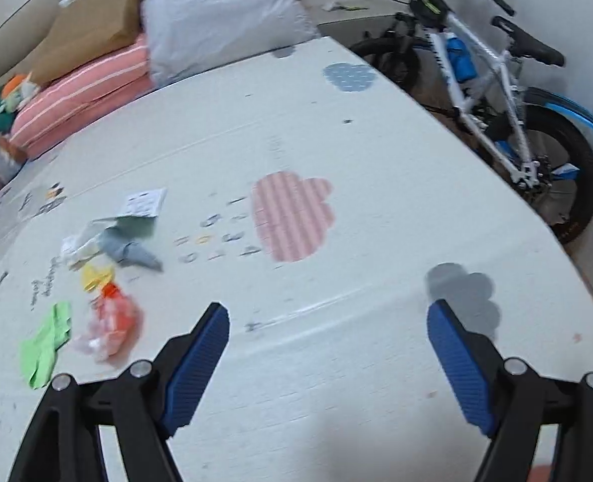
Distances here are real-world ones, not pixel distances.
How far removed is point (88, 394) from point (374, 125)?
50.6 centimetres

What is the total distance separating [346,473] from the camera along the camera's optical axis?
0.21 meters

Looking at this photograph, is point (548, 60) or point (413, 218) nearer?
point (413, 218)

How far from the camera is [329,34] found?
100.6cm

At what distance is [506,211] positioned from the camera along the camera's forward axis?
1.042 feet

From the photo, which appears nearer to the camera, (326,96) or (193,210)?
(193,210)

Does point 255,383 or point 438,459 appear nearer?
point 438,459

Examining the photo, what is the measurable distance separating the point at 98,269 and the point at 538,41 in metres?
1.08

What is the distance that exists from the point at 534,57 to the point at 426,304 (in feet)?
2.38

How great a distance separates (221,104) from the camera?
0.62 metres

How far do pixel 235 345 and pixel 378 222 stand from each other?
0.21 metres

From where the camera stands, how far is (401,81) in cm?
112.9

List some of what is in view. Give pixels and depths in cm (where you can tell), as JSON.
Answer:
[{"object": "bulging plastic bag", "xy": [220, 16], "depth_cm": 65.8}, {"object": "red-orange wrapper", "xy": [117, 324], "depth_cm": 30.1}, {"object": "yellow scrap", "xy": [97, 277], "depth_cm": 39.1}, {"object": "printed white paper", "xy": [144, 202], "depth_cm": 47.3}, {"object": "white cloud-print mat", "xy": [351, 211], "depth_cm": 37.7}, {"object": "green paper", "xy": [47, 343]}]

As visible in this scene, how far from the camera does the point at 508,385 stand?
6.3 cm

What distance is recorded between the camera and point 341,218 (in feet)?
1.22

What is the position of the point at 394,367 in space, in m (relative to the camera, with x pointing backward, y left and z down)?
(-0.259, -0.088, 0.118)

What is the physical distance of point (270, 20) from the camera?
692mm

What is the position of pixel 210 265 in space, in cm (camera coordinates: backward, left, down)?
(-37.3, 10.6, 3.0)
